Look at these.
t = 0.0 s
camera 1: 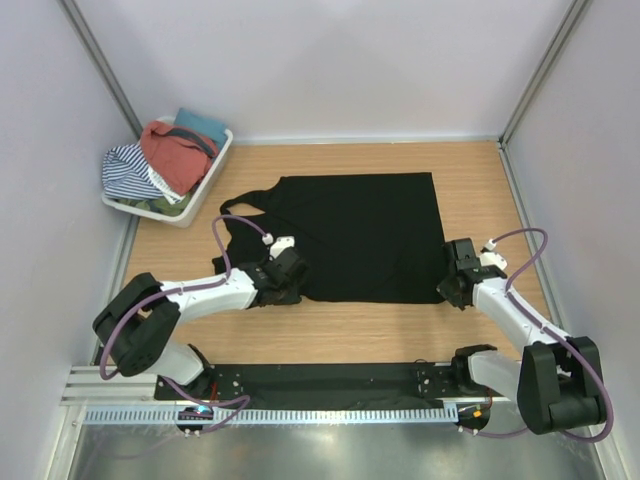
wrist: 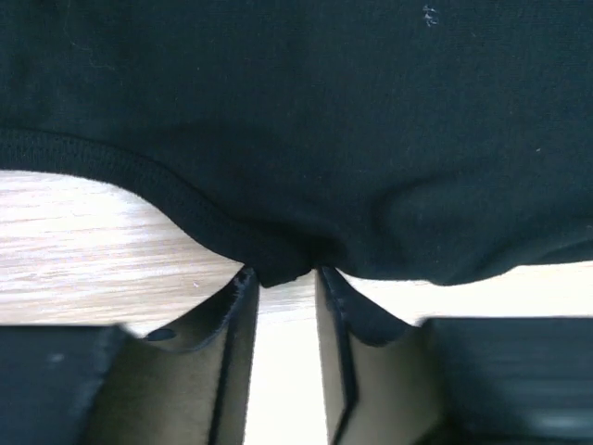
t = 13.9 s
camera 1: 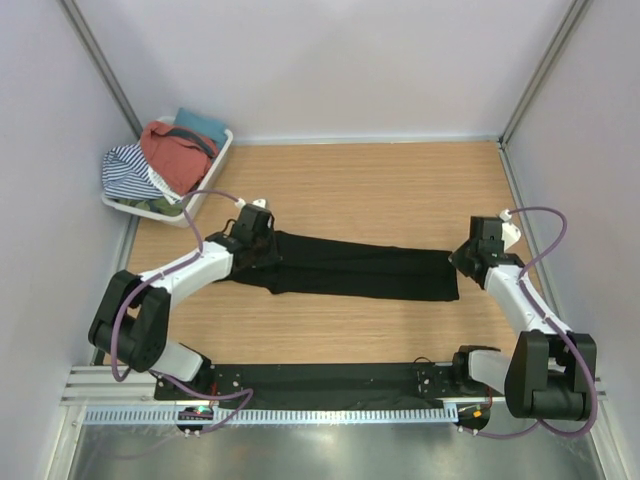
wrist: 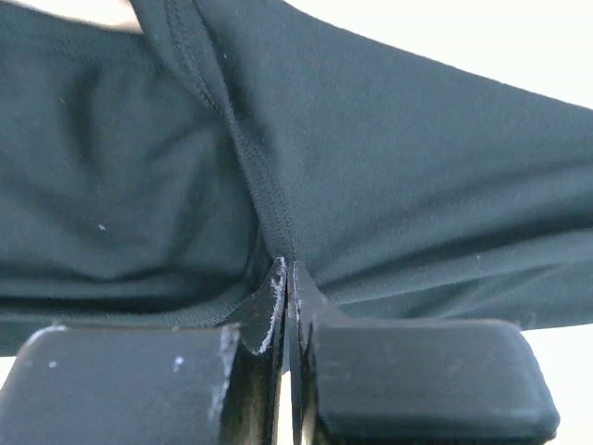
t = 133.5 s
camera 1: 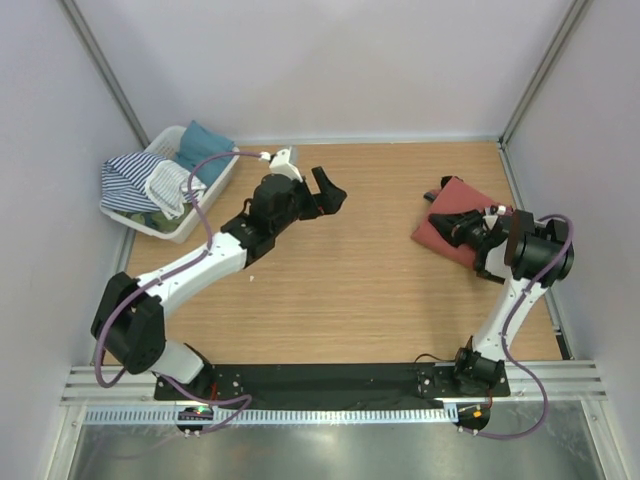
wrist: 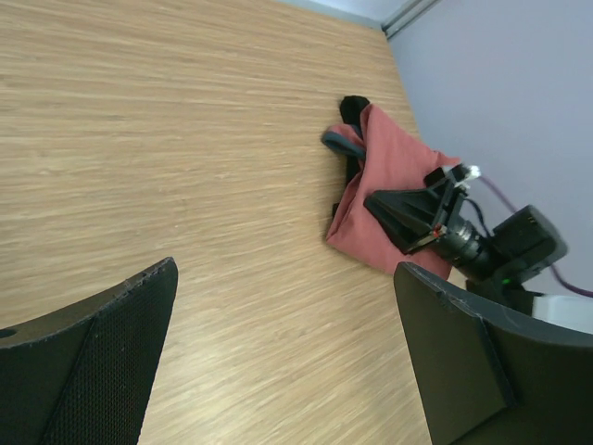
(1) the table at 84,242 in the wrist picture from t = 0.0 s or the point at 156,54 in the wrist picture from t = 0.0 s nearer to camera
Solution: The point at 156,54 in the wrist picture from t = 0.0 s is closest.
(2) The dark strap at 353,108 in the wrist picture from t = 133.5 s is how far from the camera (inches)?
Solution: 21.3 in or so.
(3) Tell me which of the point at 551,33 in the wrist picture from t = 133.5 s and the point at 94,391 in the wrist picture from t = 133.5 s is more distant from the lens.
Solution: I think the point at 551,33 in the wrist picture from t = 133.5 s.
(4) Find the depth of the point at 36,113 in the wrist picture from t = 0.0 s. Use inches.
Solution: It's 4.6 in away.
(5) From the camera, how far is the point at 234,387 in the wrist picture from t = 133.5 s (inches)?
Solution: Roughly 13.7 in from the viewpoint.
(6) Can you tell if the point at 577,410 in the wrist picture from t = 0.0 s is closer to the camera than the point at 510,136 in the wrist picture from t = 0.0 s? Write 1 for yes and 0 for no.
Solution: 1
